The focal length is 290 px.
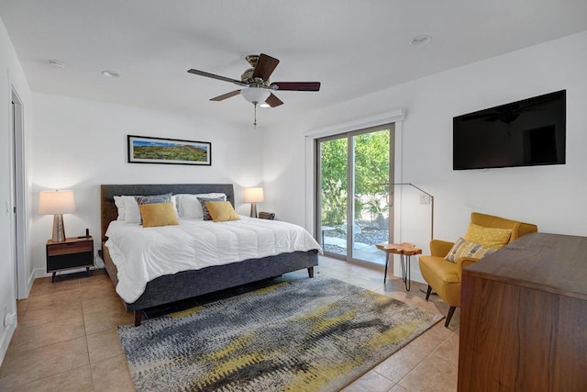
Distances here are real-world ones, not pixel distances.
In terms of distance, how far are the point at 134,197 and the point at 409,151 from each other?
12.8ft

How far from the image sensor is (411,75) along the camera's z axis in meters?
3.47

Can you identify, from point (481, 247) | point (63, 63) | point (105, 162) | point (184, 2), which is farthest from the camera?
point (105, 162)

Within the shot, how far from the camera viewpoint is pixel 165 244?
2691mm

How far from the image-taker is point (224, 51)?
110 inches

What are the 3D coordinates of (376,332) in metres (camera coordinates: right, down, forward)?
(0.69, 1.13, 2.43)

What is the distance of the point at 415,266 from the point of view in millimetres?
3725

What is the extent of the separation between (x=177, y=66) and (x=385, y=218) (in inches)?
127

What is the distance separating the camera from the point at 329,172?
4965 mm

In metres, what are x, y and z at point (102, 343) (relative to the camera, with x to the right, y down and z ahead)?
(-1.49, 1.15, 2.29)

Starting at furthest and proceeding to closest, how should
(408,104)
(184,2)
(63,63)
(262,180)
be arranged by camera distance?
(262,180) → (408,104) → (63,63) → (184,2)

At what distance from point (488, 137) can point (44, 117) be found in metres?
5.44

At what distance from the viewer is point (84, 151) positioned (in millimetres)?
4285

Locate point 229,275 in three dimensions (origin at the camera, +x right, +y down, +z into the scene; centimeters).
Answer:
(-67, 84, 309)

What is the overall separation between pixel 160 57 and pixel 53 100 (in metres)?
2.26

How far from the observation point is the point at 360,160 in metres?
4.47

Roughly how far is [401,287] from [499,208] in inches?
53.4

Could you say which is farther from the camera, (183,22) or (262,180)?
(262,180)

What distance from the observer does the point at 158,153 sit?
4.91m

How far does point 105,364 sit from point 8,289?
111cm

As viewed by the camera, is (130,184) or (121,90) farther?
(130,184)

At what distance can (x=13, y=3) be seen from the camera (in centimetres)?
205
